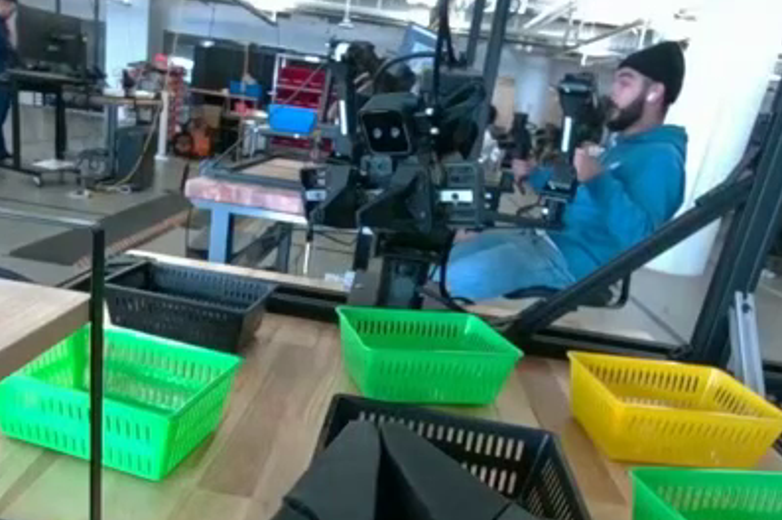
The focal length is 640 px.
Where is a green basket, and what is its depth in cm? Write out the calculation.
Location: (424, 357)
Edge pixels: (343, 353), (516, 362)
Apparent size = √((516 - 343)² + (362 - 353)²) = 173 px
Actual size ≈ 16.2 cm
Depth = focal length · actual size / apparent size = 640 · 16.2 / 173 = 59.9 cm
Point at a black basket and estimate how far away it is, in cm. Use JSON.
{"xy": [511, 455], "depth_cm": 47.1}
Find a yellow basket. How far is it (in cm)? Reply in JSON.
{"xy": [672, 414], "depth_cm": 51.4}
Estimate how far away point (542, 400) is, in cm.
62.9
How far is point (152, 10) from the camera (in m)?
3.508
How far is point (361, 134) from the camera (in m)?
0.596
